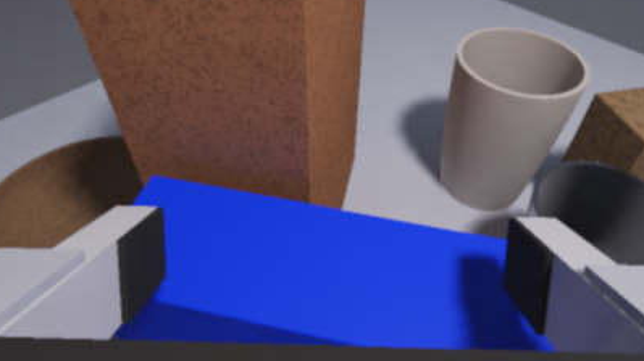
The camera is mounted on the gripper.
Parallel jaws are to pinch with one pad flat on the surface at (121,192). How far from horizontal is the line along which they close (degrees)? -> 66°
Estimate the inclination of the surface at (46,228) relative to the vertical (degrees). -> 65°
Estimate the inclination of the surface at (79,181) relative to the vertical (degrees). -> 55°
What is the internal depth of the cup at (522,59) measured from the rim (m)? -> 0.115 m
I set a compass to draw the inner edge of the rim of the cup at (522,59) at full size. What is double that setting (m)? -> 0.078 m
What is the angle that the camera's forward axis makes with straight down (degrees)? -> 42°
